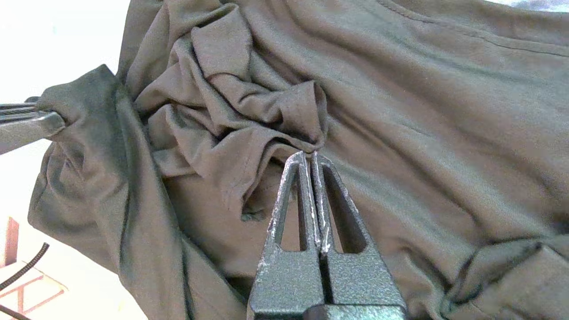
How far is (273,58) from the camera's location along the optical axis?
0.644 feet

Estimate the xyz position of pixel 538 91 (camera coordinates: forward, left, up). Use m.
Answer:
(0.156, -0.139, 0.038)

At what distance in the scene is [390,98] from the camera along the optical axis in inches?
6.81

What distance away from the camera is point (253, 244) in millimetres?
217

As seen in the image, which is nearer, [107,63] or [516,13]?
[516,13]

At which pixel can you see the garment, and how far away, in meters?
(422, 134), 0.172 meters

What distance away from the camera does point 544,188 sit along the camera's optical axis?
16.1 cm

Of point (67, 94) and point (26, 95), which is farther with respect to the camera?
point (26, 95)

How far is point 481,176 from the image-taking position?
16.8 centimetres

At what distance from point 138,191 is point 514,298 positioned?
0.256 meters

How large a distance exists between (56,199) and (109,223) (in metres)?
0.084

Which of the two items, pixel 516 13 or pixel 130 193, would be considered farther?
pixel 130 193

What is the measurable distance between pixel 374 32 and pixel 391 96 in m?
0.039

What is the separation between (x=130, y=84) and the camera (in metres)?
0.222

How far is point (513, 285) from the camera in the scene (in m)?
0.159

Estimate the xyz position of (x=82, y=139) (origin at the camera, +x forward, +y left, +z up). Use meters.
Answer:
(0.199, 0.143, 0.015)

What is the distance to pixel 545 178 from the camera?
0.159 m

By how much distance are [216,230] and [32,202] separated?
0.628 feet
